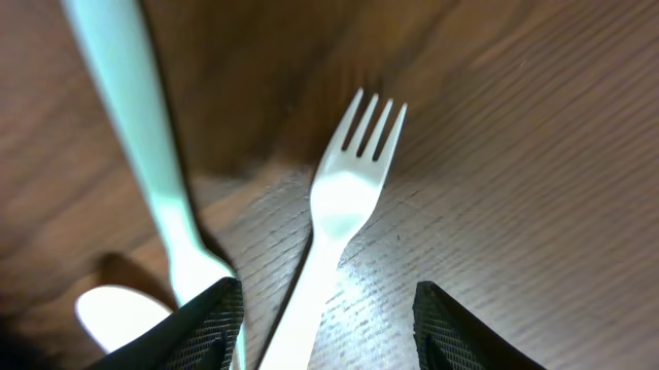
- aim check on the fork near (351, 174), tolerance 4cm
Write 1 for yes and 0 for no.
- 1
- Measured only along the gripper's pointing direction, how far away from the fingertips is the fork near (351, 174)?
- 50mm
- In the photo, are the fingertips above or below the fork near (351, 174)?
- below
